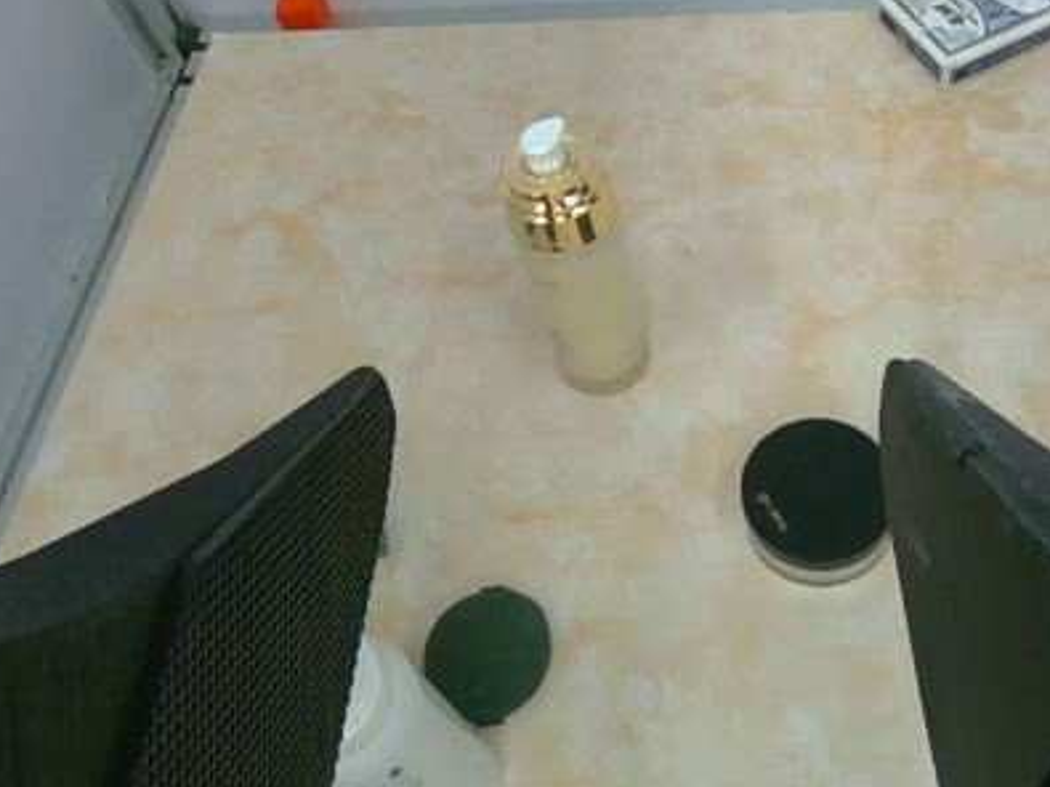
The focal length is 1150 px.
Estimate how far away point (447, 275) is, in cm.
58.0
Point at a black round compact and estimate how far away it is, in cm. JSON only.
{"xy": [817, 463], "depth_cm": 46.5}
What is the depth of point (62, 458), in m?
0.544
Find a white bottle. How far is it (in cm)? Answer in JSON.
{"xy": [416, 764], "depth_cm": 34.5}
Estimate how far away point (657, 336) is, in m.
0.542
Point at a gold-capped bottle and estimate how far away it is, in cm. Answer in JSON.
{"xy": [564, 224], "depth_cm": 43.3}
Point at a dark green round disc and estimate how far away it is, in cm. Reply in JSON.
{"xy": [487, 652], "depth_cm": 45.6}
